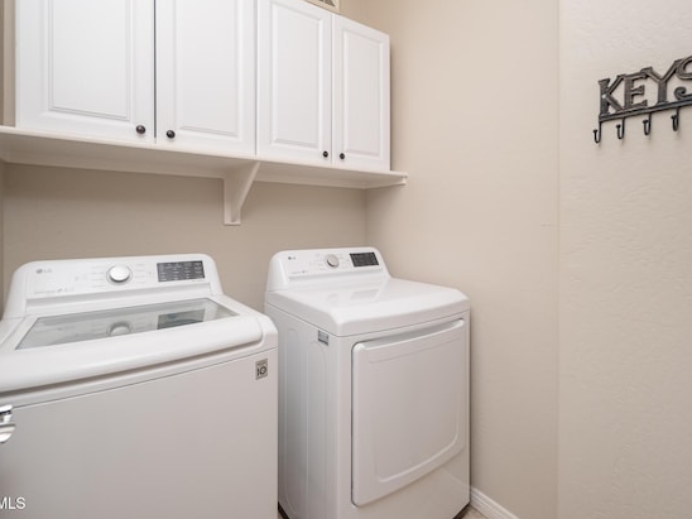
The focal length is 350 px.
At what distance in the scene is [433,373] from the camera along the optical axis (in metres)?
1.41

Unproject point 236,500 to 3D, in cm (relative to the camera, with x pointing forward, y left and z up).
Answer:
(103, 33, -72)

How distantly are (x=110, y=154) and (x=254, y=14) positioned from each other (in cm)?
87

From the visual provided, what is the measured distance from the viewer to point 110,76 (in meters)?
1.25

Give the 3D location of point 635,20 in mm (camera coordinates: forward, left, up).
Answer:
(1088, -890, 733)

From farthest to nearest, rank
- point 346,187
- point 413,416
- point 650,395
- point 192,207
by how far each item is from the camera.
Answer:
point 346,187 → point 192,207 → point 413,416 → point 650,395

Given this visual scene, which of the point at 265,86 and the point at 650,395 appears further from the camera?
the point at 265,86

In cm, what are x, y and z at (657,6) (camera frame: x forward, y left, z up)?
(105, -92, 75)

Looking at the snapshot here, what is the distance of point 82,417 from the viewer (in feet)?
2.63

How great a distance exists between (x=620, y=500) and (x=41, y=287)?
207 centimetres

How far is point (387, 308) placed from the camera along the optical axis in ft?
4.27

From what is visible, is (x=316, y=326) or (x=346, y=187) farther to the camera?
(x=346, y=187)

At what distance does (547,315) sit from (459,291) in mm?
389

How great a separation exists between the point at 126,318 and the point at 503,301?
4.90 feet

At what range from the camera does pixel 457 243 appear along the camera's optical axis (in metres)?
1.74

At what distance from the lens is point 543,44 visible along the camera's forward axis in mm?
1383

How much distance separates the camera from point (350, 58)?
6.00 feet

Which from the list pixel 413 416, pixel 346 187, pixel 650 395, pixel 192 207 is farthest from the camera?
pixel 346 187

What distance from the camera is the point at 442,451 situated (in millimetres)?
1467

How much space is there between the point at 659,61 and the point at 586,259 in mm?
619

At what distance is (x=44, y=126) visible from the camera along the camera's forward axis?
1.15 metres

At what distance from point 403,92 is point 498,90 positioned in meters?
0.62
